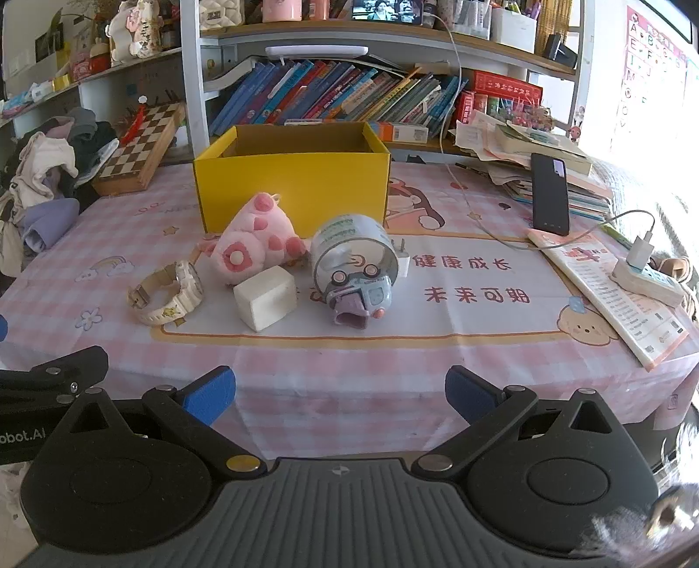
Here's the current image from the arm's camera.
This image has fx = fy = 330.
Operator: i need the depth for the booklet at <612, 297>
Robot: approximately 33.9 centimeters
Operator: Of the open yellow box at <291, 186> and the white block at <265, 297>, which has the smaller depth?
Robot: the white block
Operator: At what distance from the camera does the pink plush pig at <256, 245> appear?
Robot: approximately 32.0 centimeters
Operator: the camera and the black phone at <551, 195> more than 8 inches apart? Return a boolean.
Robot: true
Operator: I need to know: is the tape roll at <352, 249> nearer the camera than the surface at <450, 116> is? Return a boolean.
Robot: true
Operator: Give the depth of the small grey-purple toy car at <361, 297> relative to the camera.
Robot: approximately 28.3 centimeters
